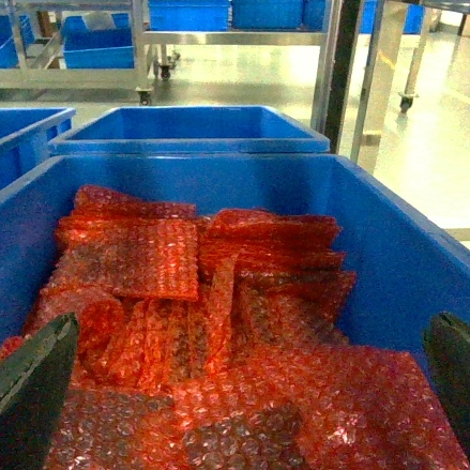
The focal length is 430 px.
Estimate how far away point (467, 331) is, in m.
0.092
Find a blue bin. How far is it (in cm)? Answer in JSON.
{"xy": [247, 129], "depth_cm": 95.7}
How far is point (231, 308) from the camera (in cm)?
37.0
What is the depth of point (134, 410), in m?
0.242
